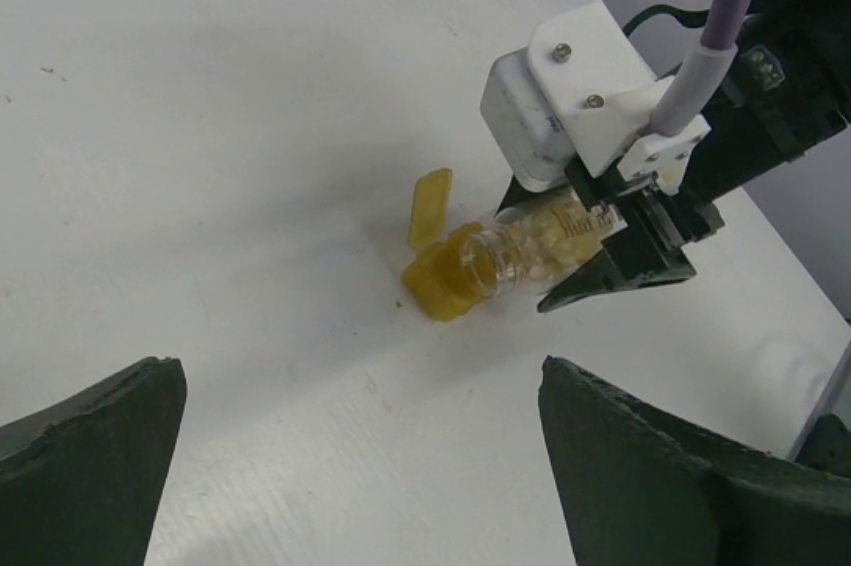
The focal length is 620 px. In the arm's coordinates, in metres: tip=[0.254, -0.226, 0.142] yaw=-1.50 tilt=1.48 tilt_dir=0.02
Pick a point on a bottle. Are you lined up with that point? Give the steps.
Bottle: pixel (529, 247)
Where the gripper would land if it went straight down: (209, 494)
Gap right in the image ≈ 0.131 m
Gap up in the image ≈ 0.129 m
Image right, in the arm's axes = (cos(yaw), sin(yaw)) = (cos(-1.50), sin(-1.50)) = (0.071, -0.997)
Image up, in the arm's axes = (-sin(yaw), cos(yaw)) = (0.997, 0.071)
Move = gap right · image right + gap up · image up = 0.131 · (0.071, -0.997) + 0.129 · (0.997, 0.071) = (0.138, -0.121) m
Target = tip + move = (0.254, -0.226) + (0.138, -0.121) = (0.392, -0.347) m
Distance to move = √(0.138² + (-0.121)²) = 0.184 m
Lined up (within 0.02 m)? 0.184 ≥ 0.02, so no
